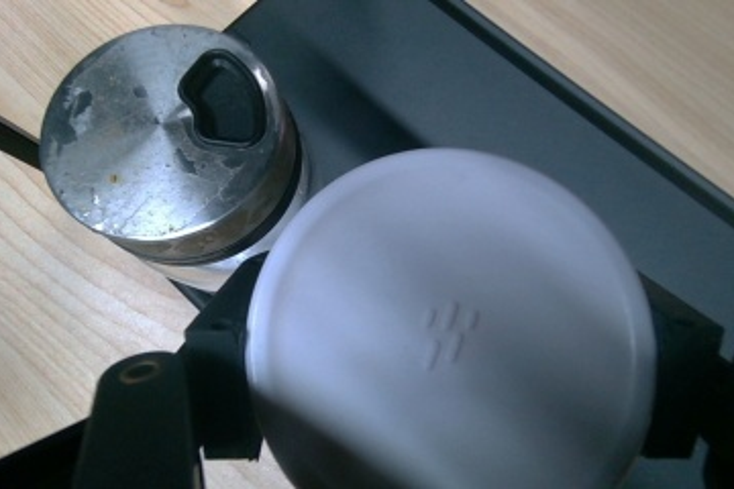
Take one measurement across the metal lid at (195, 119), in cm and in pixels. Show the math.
Physical size ≈ 5.4 cm
Edges: (118, 246), (243, 43)
Size in the image = √((243 - 118)² + (246 - 43)²) = 238 px
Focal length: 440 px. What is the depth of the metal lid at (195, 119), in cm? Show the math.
Distance = focal length · physical size / size in the image = 440 · 5.4 / 238 = 10.0 cm
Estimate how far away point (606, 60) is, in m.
0.241
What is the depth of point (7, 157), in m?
0.225
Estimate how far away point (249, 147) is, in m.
0.096
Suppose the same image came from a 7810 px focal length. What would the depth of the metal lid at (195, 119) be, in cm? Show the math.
Distance = focal length · physical size / size in the image = 7810 · 5.4 / 238 = 177.2 cm
